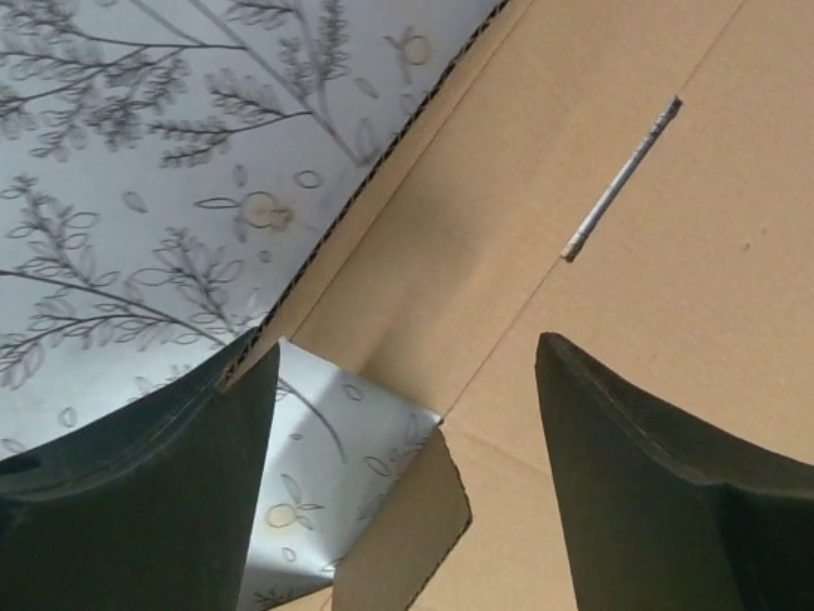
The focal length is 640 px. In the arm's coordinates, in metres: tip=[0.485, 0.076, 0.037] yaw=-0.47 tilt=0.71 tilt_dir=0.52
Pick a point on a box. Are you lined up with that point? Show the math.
Box: pixel (807, 266)
Where the gripper would land if it went straight down: (368, 305)
Error right in the picture ≈ 0.172 m
Error up in the picture ≈ -0.008 m, ignoring height (the point only appears above the landing spot because of the viewpoint)
Picture right, in the arm's axes = (cos(yaw), sin(yaw)) = (cos(-0.47), sin(-0.47)) = (0.892, -0.453)
Picture up, in the arm's axes = (-sin(yaw), cos(yaw)) = (0.453, 0.892)
Move = error right · picture right + error up · picture up = 0.172 · (0.892, -0.453) + (-0.008) · (0.453, 0.892) = (0.150, -0.085) m
Target = tip + move = (0.485, 0.076) + (0.150, -0.085) = (0.635, -0.009) m
Distance to move = √(0.150² + (-0.085)²) = 0.172 m
Lined up (within 0.02 m)? 0.172 ≥ 0.02, so no
